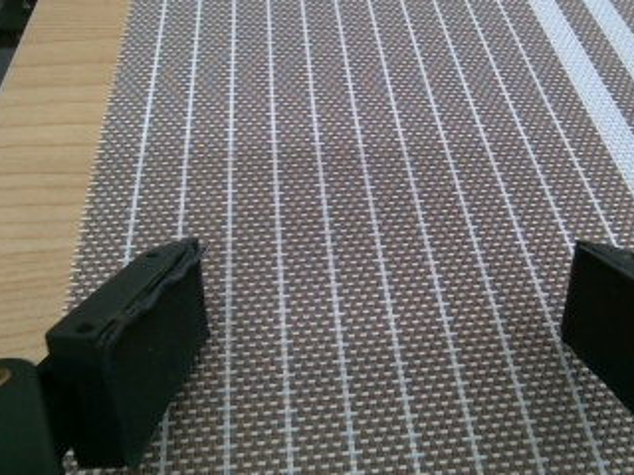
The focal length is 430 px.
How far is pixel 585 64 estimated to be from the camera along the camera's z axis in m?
0.14

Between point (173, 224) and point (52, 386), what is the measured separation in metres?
0.06

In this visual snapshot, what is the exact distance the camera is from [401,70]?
0.475 feet

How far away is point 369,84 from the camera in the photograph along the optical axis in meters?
0.14

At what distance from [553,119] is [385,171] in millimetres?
60

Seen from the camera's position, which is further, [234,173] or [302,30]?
[302,30]

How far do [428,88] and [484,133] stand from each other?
0.082 ft

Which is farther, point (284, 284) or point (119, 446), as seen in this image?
point (284, 284)

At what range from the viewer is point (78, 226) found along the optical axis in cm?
11.7

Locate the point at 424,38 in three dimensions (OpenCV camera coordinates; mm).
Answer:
(39, -72, 153)

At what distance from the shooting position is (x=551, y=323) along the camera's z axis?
0.10 metres

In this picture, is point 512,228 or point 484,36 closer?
point 512,228

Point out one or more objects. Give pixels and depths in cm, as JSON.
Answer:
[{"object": "placemat", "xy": [373, 149], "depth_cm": 12.8}]

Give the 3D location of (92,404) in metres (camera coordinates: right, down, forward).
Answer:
(-0.032, 0.024, 0.063)

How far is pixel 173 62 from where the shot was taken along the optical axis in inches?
5.82

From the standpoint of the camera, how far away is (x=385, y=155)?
0.13 metres

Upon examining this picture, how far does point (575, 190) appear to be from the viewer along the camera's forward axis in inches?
4.71

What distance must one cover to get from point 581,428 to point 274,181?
9.6cm
